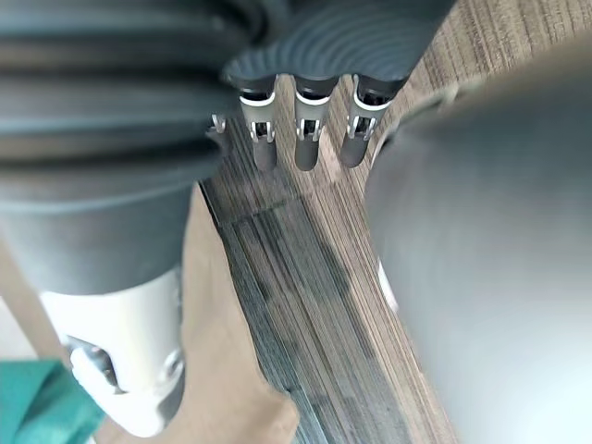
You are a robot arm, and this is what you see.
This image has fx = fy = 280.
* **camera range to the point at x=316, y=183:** 604 millimetres
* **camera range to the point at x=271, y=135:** 150 millimetres
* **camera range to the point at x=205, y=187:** 698 millimetres
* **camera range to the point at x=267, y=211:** 660 millimetres
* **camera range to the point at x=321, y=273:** 654 millimetres
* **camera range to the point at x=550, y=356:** 61 millimetres
